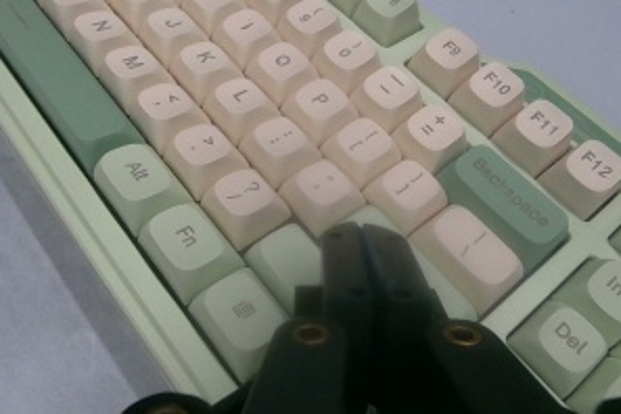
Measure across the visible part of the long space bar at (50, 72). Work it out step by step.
Actual span ≈ 1.7 cm
Edge pixels: (27, 90), (75, 54)
Apparent span = √((75 - 27)² + (90 - 54)²) = 60 px
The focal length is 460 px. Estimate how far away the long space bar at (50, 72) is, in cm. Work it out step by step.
Distance from the camera = focal length × actual span / apparent span = 460 × 1.7 / 60 = 13.0 cm
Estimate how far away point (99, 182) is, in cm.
12.0
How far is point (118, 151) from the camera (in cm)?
11.8
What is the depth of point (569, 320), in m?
0.110
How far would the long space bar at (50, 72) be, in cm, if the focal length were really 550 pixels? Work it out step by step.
Distance from the camera = focal length × actual span / apparent span = 550 × 1.7 / 60 = 15.6 cm
